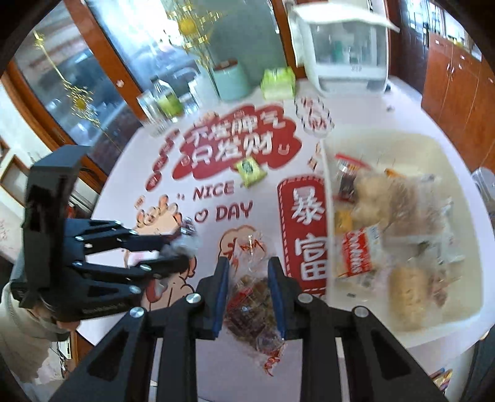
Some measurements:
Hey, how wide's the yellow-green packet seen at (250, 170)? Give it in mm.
40 mm
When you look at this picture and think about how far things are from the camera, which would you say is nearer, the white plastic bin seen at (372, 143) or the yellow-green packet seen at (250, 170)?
The white plastic bin
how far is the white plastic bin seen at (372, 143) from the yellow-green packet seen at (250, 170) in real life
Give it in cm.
23.8 cm
